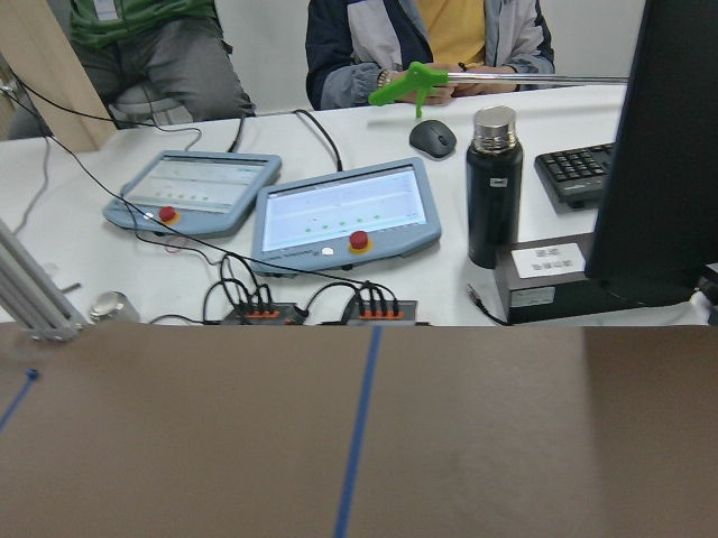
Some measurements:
Say the depth of the surface at (260, 472).
[A] 875mm
[B] 453mm
Answer: [B]
depth of the surface at (330, 287) relative to the surface at (555, 293), how much more
[A] 435mm
[B] 98mm
[C] 46mm
[D] 206mm
Answer: [B]
If you stretched a string from the surface at (260, 472) straight to the bottle @ (494, 185), how long would it be?
[A] 755mm
[B] 1425mm
[C] 400mm
[D] 2687mm
Answer: [C]
